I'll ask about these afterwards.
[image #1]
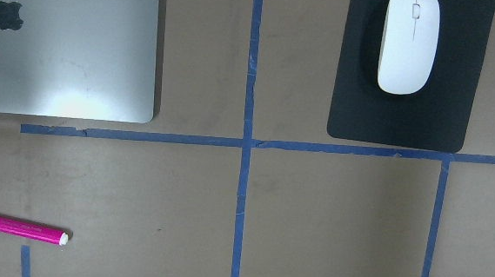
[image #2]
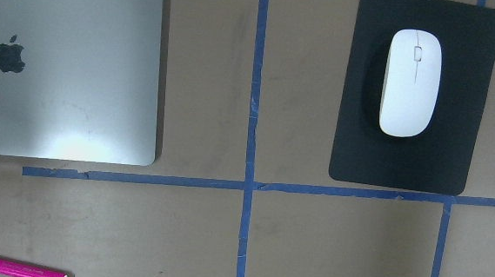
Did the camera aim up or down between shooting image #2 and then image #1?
down
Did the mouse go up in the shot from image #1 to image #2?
no
